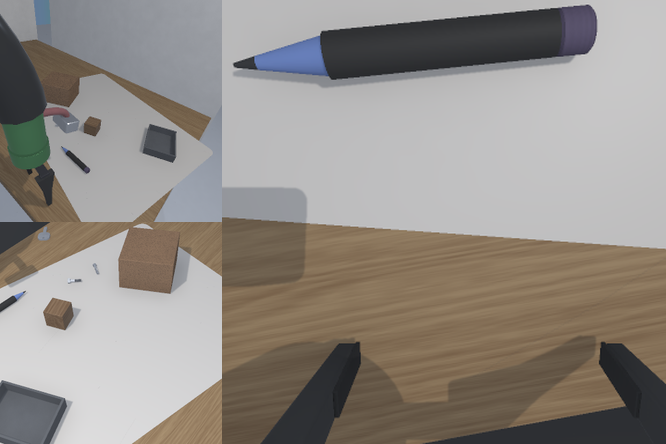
what depth is the marker located at (436, 44) at
=> It's 10.8 cm away.
Quick one: depth of the spot at pixel (647, 66)?
=> The depth is 12.3 cm.
Please compute the straight-line distance between the spot at pixel (450, 260) and the marker located at (436, 44).
=> Estimated: 6.9 cm.
Quick one: depth of the spot at pixel (450, 260)?
=> Roughly 13.5 cm.
